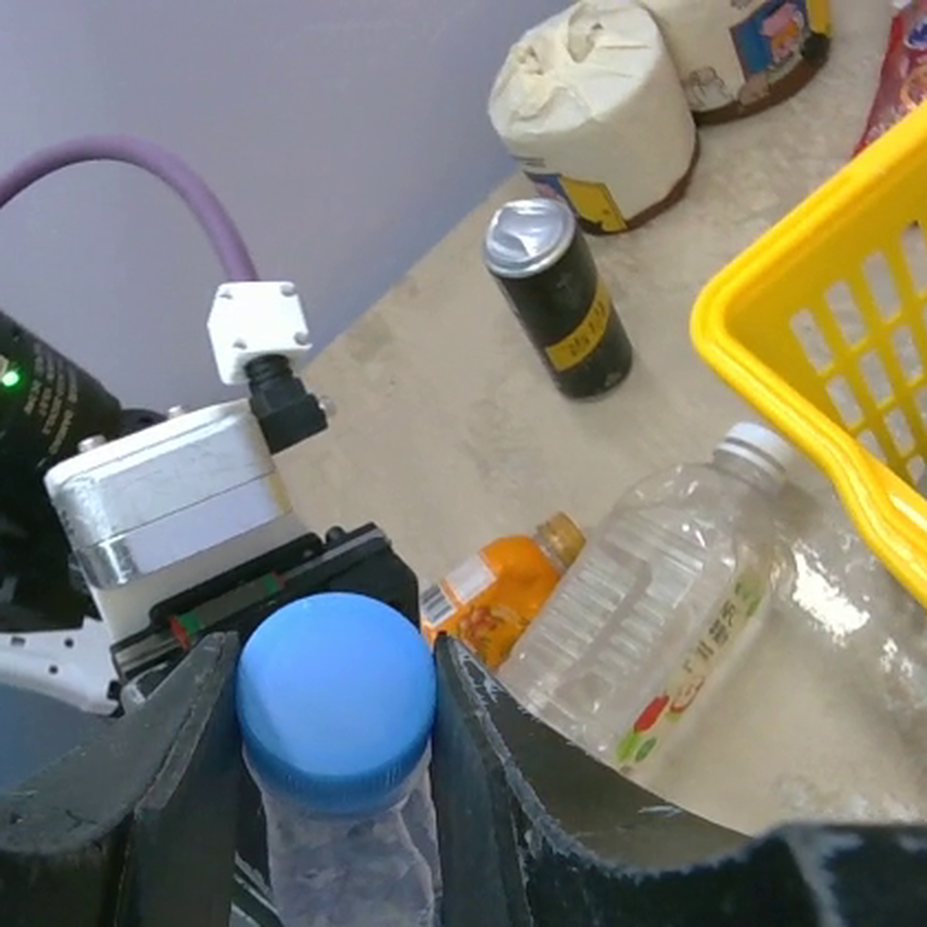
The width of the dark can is 5.3 centimetres.
